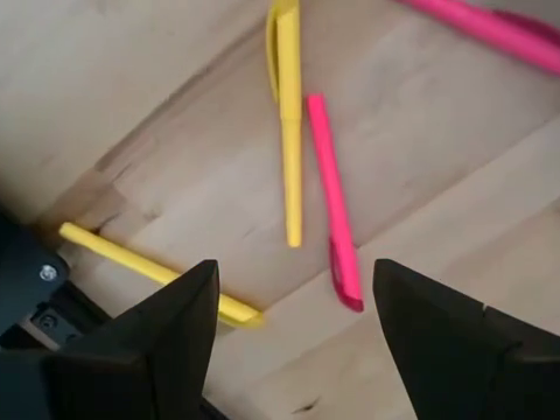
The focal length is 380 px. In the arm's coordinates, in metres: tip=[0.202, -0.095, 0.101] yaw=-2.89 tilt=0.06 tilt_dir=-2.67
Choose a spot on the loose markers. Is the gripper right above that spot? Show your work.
Loose markers: at (289, 128)
Going straight down, the gripper lands at: (272, 181)
Gap right in the image ≈ 0.009 m
Gap up in the image ≈ 0.031 m
Image right, in the arm's axes = (cos(yaw), sin(yaw)) = (cos(-2.89), sin(-2.89)) = (-0.969, -0.249)
Image up, in the arm's axes = (-sin(yaw), cos(yaw)) = (0.249, -0.969)
Move = gap right × image right + gap up × image up = 0.009 × (-0.969, -0.249) + 0.031 × (0.249, -0.969) = (-0.001, -0.032) m
Target = tip + move = (0.202, -0.095) + (-0.001, -0.032) = (0.201, -0.127) m
Length of the move = √((-0.001)² + (-0.032)²) = 0.032 m
Lined up (within 0.02 m)? 0.032 ≥ 0.02, so no
